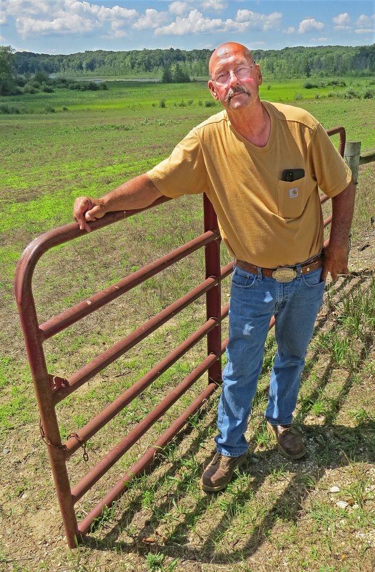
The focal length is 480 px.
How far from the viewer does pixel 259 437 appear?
278 cm

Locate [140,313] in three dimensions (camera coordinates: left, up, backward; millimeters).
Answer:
(493, -291, -4980)

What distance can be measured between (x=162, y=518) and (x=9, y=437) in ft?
4.80

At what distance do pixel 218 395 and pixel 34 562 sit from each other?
1.46 m

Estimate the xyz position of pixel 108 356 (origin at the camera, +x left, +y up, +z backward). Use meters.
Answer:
(0.35, -0.31, -2.11)

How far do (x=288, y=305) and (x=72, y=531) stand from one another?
145 centimetres

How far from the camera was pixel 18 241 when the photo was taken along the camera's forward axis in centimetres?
904

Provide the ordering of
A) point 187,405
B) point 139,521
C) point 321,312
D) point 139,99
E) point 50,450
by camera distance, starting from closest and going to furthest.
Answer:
point 50,450 < point 139,521 < point 187,405 < point 321,312 < point 139,99

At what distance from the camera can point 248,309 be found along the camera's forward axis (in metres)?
2.25

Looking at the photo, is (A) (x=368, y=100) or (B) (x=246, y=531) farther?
(A) (x=368, y=100)

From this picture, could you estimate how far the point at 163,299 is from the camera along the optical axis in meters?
5.18

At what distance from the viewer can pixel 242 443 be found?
2.53 meters

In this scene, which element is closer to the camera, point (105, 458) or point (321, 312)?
point (105, 458)

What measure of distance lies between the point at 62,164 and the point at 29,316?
1732 cm

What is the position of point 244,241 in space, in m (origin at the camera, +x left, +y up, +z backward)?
(-0.25, 0.20, -2.14)

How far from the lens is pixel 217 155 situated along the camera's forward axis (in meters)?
2.04

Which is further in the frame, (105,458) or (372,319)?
(372,319)

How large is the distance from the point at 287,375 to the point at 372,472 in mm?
633

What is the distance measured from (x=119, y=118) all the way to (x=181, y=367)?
3977cm

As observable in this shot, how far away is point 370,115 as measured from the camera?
97.3ft

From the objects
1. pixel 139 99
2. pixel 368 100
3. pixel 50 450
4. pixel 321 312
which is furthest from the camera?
pixel 139 99

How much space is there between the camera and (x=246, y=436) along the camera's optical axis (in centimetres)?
283

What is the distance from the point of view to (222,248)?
6.79m
